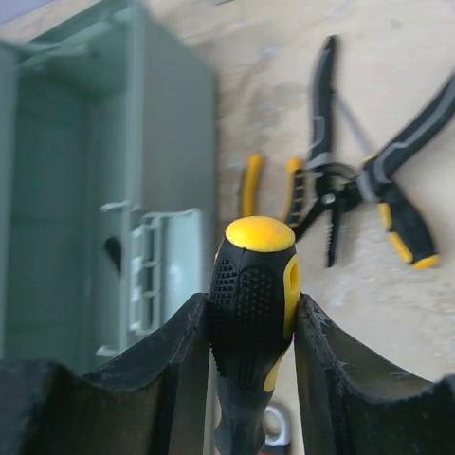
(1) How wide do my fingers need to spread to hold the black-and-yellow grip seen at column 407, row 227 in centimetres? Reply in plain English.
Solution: Probably around 2.3 centimetres.
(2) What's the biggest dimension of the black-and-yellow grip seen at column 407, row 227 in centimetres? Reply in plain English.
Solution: Roughly 5.6 centimetres at its longest.
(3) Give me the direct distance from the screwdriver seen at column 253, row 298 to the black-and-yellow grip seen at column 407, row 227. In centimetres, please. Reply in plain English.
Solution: It's about 16.7 centimetres.
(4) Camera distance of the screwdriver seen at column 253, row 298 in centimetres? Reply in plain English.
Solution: 12.5 centimetres or so.
